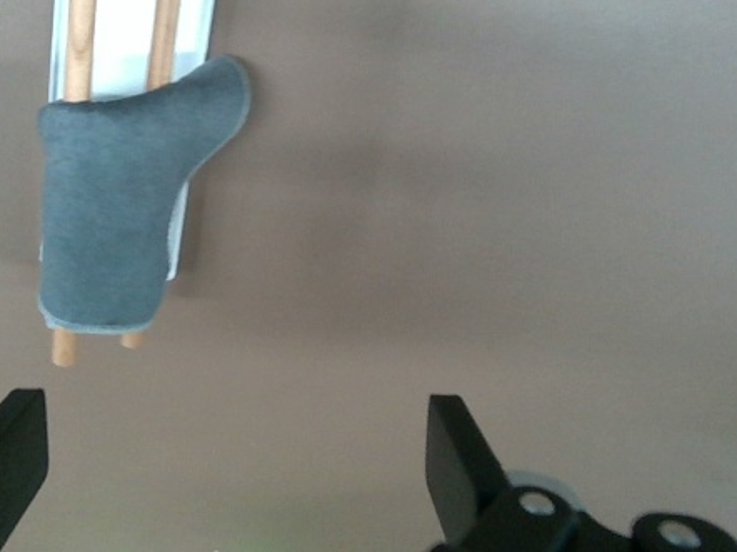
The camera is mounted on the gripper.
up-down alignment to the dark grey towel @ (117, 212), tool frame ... 1 inch up
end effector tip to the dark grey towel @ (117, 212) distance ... 9 inches
